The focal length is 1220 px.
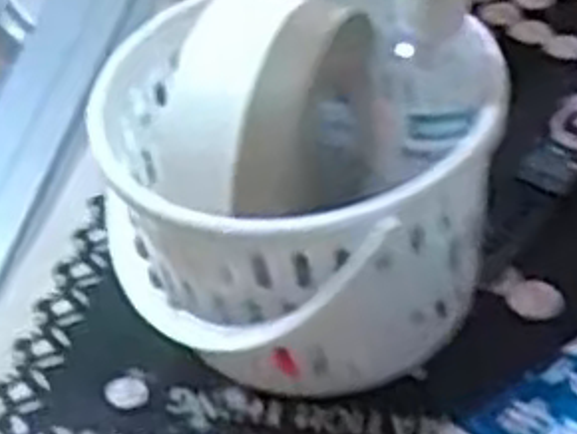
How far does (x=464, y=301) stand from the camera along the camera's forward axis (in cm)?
44.5

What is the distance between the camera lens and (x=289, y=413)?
42.5 cm

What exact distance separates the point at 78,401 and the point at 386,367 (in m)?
0.109

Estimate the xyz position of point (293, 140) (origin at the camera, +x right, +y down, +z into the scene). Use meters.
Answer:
(0.002, -0.024, 0.379)

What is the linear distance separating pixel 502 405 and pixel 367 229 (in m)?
0.091

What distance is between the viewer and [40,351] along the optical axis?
0.450m

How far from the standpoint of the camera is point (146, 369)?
43.8cm

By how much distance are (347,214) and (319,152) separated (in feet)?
0.128

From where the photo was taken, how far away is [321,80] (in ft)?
1.245

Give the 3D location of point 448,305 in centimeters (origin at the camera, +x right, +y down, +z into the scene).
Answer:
(5.7, 3.2, 43.7)

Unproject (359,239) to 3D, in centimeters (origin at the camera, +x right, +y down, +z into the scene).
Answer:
(2.1, 0.7, 35.7)

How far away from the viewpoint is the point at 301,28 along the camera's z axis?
1.228ft

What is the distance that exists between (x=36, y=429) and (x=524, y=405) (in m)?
0.166

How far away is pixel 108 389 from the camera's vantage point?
433 mm

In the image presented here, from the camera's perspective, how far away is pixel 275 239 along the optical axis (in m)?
0.362

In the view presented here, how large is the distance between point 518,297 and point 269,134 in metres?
0.135

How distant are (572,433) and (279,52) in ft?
0.495

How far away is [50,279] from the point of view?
1.558 feet
